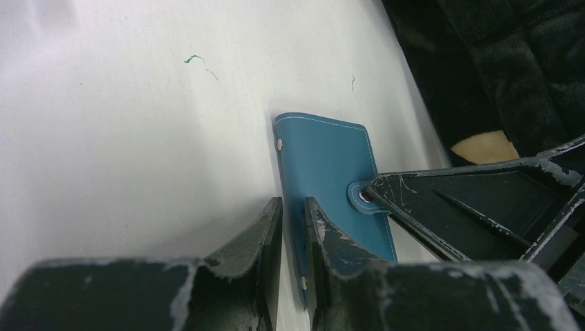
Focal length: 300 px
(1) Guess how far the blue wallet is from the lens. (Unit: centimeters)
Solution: 17.0 centimetres
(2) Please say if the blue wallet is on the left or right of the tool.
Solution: right
